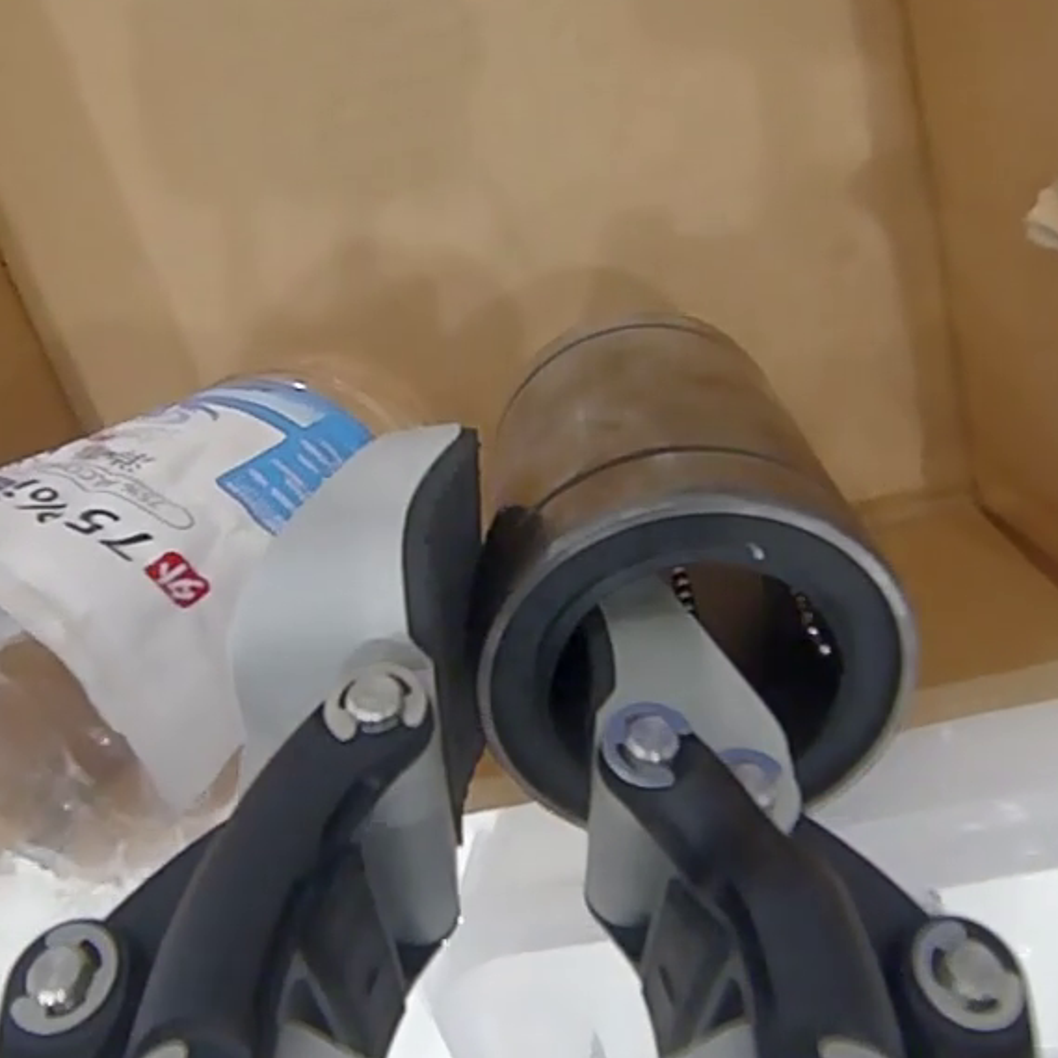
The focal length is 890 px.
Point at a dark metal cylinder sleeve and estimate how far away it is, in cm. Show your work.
Pixel: (638, 449)
Endpoints: (481, 577), (873, 546)
Size in pixels = √((873 - 481)² + (577 - 546)²) = 393 px
Physical size ≈ 5.1 cm
Depth = focal length × physical size / size in pixels = 890 × 5.1 / 393 = 11.5 cm
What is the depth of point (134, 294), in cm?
20.3
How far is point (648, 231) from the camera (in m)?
0.189
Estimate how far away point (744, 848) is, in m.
0.081
